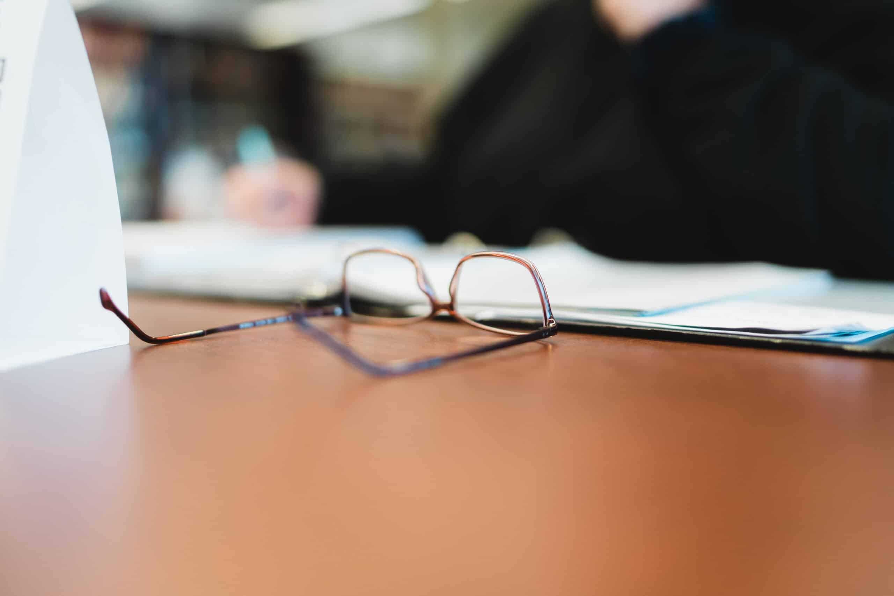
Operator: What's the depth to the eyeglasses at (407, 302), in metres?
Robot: 0.395 m.
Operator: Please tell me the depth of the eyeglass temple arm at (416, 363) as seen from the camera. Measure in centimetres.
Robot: 29.9 cm.
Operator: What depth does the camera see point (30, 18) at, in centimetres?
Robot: 29.4 cm.
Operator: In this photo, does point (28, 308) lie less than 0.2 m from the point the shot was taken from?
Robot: No.
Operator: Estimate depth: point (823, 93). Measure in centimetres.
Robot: 56.6 cm.
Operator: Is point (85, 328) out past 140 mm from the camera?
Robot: Yes.
